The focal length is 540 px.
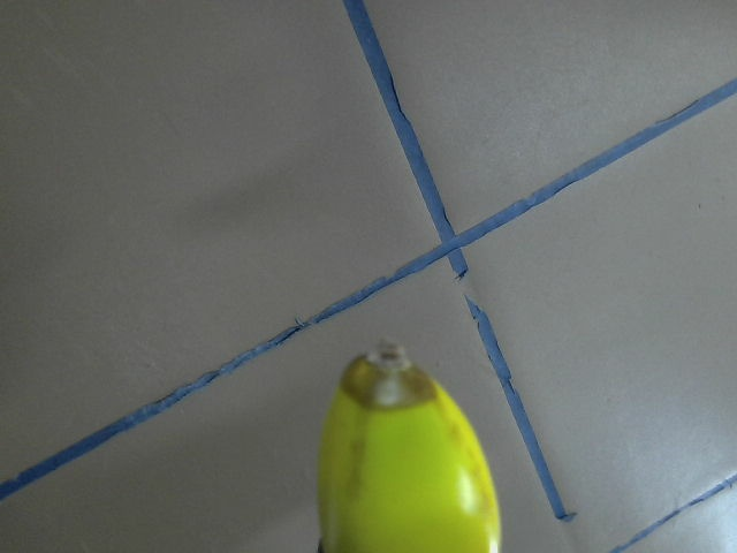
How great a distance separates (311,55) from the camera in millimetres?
285

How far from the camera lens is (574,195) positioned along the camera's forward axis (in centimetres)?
36.3

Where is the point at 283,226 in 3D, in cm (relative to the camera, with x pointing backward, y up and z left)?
(-31.6, 3.1, 5.0)

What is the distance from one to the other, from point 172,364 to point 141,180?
0.114 metres

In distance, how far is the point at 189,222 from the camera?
0.988 ft

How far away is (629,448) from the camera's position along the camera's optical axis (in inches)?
18.87

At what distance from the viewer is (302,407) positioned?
0.368 meters

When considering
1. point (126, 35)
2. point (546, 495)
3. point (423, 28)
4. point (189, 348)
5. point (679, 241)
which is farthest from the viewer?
point (546, 495)

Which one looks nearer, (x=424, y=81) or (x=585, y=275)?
(x=424, y=81)

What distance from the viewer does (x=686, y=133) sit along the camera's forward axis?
36.8 centimetres

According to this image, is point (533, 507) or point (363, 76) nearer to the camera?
point (363, 76)

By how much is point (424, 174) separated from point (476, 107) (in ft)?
0.163

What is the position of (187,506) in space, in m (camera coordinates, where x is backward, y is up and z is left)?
(-0.372, -0.158, 0.127)

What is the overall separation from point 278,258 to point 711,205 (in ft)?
1.056

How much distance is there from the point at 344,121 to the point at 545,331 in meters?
0.217

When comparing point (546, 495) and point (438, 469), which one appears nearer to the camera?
point (438, 469)

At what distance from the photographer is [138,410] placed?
33.5cm

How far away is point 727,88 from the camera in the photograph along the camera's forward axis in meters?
0.363

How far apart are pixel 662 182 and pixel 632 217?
31mm

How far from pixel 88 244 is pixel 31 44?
100 mm

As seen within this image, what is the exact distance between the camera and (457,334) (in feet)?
1.248

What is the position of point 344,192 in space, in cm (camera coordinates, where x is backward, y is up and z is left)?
(-31.9, 5.2, 1.4)

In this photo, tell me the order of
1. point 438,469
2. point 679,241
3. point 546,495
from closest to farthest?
point 438,469, point 679,241, point 546,495
